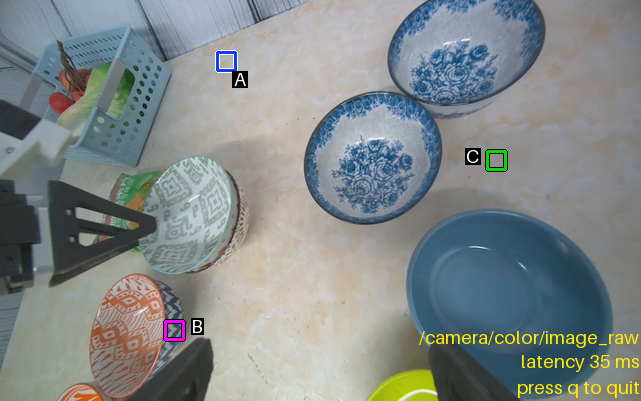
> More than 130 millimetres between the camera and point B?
yes
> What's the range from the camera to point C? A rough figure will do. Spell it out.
two hundred thirteen millimetres
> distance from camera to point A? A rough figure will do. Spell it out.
three hundred eighty-nine millimetres
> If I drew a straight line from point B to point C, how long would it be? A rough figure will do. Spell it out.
three hundred sixty-three millimetres
